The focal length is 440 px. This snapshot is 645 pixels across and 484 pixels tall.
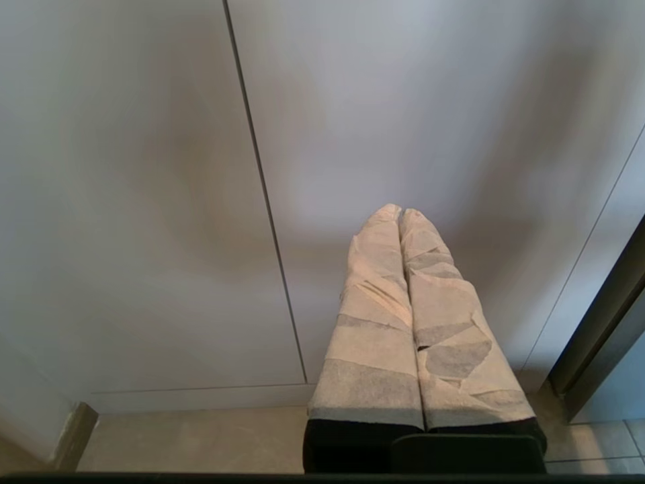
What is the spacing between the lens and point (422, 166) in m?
0.537

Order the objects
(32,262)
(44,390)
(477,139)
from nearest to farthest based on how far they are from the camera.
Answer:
(477,139), (32,262), (44,390)

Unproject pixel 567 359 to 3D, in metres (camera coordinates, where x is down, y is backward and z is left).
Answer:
(0.249, -0.891, -0.515)

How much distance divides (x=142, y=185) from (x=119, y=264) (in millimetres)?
153

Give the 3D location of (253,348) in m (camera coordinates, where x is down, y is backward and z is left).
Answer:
(0.196, -0.817, 0.129)

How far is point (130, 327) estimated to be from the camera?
74.7 centimetres

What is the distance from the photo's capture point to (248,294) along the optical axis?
70.2 centimetres

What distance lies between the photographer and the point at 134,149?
0.510 meters

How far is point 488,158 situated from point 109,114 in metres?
0.429

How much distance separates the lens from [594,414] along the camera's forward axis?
0.895 m

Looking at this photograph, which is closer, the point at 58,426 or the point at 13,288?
the point at 13,288

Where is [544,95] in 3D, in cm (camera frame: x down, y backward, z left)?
(-16.1, -47.1, -24.3)

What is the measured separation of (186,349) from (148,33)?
1.802 ft

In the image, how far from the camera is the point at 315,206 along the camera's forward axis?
1.900 ft

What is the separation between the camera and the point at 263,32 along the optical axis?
1.391 feet

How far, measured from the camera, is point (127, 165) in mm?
524

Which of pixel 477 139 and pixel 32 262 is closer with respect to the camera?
pixel 477 139

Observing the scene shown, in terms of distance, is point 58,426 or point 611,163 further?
point 58,426

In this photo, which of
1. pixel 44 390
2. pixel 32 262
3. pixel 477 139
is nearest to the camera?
pixel 477 139

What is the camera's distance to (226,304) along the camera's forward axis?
71.6 centimetres

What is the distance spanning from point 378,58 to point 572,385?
82.8cm

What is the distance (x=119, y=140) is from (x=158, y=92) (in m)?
0.078

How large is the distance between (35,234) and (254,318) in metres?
0.328
